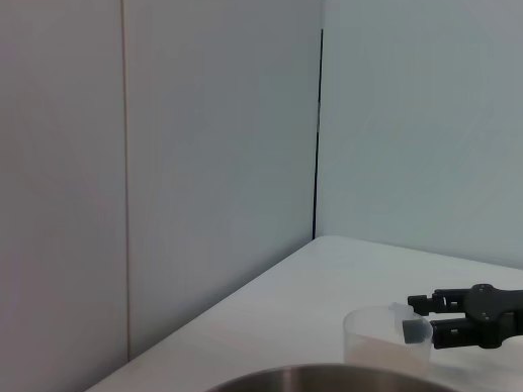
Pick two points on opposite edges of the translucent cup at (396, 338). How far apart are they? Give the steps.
Physical size: about 7.1 cm
Edges: (343, 328), (431, 345)
Size in the image = sqrt((431 - 343)^2 + (345 - 328)^2) = 90 px
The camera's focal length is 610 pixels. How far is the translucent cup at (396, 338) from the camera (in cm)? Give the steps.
Distance = focal length * physical size / size in the image = 610 * 7.1 / 90 = 48.1 cm
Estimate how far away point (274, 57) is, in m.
0.766
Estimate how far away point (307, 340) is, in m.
0.618
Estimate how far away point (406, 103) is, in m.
0.860
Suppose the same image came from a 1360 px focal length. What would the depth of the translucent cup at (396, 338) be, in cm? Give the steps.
Distance = focal length * physical size / size in the image = 1360 * 7.1 / 90 = 107.3 cm
